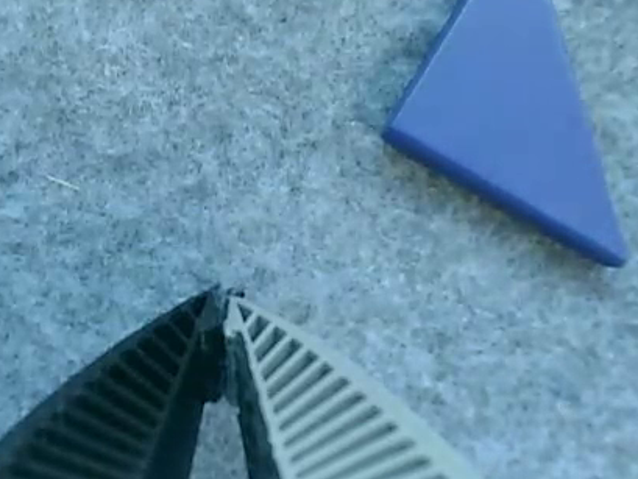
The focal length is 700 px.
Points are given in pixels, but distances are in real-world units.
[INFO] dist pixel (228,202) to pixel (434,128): 4 cm
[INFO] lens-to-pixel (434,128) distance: 12 cm
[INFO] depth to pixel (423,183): 13 cm
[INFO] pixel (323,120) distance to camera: 13 cm
